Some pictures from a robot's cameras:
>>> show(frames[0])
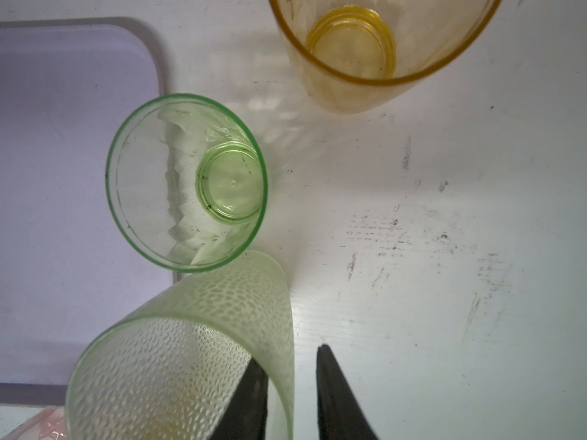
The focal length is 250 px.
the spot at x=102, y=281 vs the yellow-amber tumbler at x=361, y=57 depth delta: 34 mm
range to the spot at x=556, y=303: 182 mm
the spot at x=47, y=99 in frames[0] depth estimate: 179 mm
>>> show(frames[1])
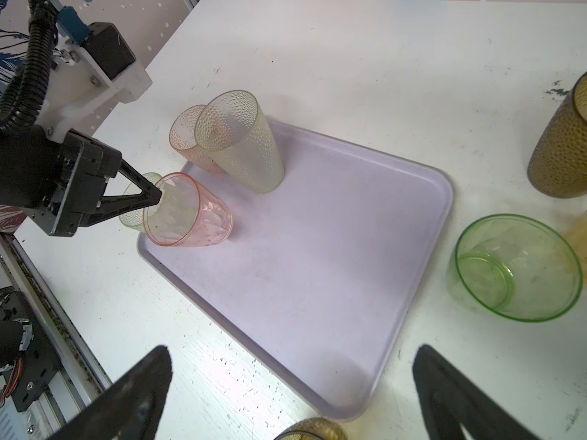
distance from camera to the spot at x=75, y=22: 171 mm
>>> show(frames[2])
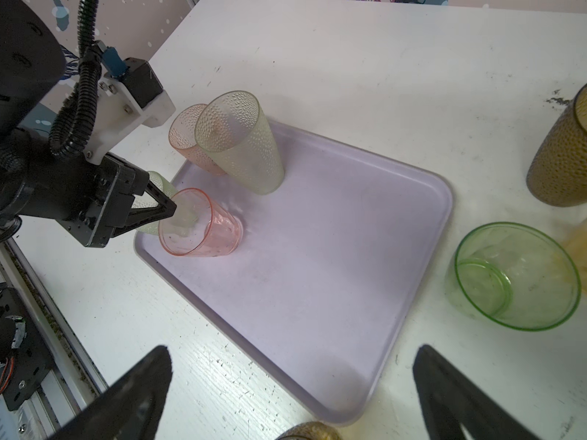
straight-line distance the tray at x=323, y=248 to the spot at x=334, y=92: 240 mm
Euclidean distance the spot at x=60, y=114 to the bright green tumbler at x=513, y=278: 398 mm
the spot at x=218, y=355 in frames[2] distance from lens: 296 mm
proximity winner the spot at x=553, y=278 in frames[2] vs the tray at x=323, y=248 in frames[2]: the spot at x=553, y=278 in frames[2]
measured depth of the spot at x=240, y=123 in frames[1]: 321 mm
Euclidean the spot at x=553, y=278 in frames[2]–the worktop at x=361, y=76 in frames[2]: 335 mm
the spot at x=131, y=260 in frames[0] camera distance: 194 mm
